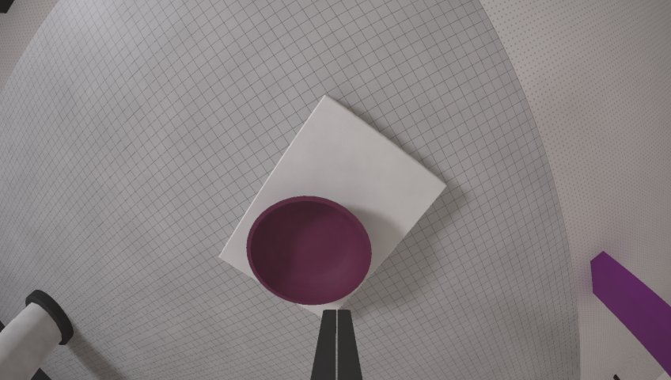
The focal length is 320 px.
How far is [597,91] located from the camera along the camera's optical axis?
1.014 meters

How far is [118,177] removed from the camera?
0.789ft

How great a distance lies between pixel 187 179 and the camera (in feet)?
0.791

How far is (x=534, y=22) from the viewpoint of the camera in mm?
943

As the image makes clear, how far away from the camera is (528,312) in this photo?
28.9 cm

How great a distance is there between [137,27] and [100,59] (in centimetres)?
4.8

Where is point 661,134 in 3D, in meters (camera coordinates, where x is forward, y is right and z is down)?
(1.057, 1.799, -0.303)

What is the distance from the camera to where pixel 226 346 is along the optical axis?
0.301 m

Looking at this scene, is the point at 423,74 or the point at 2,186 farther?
the point at 2,186

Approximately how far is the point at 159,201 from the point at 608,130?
166.9 centimetres

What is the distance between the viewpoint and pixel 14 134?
0.224 meters

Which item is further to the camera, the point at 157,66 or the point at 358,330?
the point at 358,330

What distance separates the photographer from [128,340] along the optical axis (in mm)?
308

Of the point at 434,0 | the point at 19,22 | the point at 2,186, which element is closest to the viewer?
the point at 434,0

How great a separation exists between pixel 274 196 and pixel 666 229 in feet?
8.040

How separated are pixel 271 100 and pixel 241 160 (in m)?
0.052

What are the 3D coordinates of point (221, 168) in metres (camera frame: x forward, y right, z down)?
(0.238, -0.090, -0.017)
